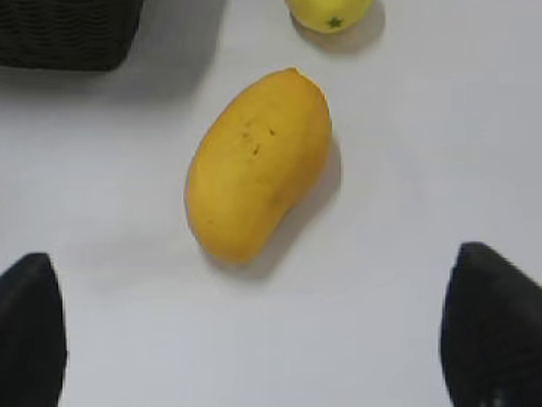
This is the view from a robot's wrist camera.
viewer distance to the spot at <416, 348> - 35.9 centimeters
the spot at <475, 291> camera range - 10.9 centimeters
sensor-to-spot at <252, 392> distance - 34.6 centimeters
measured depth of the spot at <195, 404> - 34.3 centimeters
